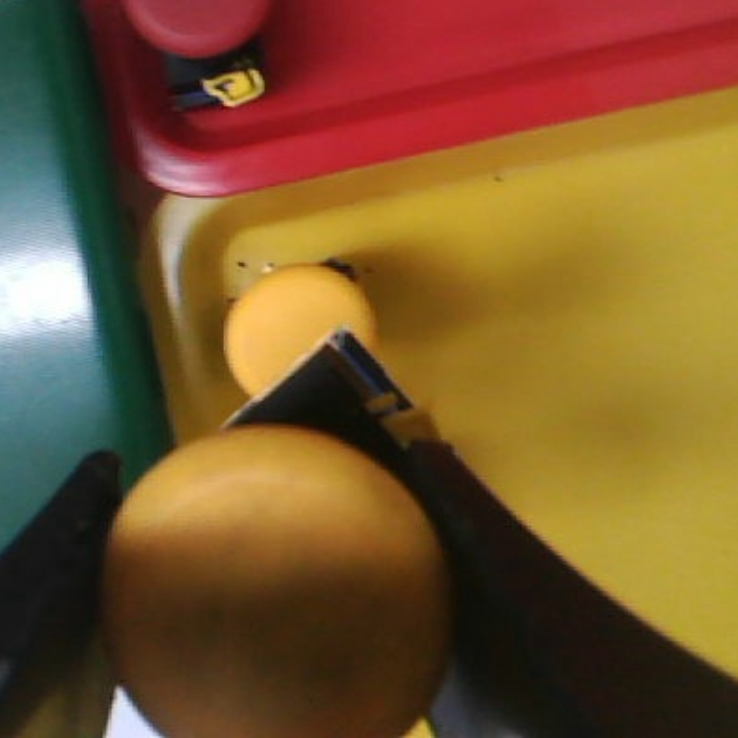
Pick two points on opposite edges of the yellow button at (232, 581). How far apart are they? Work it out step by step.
Real size ~ 3.3 cm
Endpoints: (107, 581), (448, 581)
Size in the image = 448 - 107 = 341 px
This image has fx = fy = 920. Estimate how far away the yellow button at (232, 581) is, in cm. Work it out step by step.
Distance from the camera = focal length * real size / size in the image = 920 * 3.3 / 341 = 8.9 cm
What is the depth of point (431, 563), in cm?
9.0
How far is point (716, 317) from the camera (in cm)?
30.4
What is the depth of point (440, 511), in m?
0.095
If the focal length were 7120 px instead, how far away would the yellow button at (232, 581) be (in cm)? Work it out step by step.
Distance from the camera = focal length * real size / size in the image = 7120 * 3.3 / 341 = 68.9 cm
